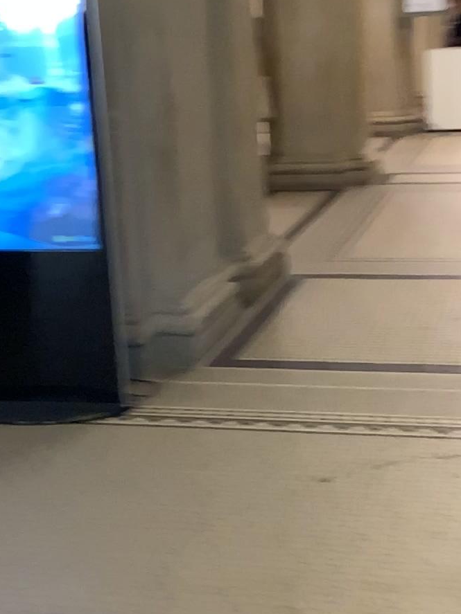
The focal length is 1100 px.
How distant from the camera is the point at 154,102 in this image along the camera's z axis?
4.93m

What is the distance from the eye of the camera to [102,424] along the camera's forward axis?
433 cm

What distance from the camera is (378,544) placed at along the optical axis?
322cm

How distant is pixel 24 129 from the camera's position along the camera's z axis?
4312 mm

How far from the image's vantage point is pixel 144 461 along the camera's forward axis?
3951 millimetres

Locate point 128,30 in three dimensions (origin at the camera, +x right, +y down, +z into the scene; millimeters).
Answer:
(-434, -1182, 4674)

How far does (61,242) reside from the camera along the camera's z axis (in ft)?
14.3

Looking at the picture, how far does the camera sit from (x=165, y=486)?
372cm

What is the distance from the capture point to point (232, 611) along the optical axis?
292cm

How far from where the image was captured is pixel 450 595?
2.91 metres
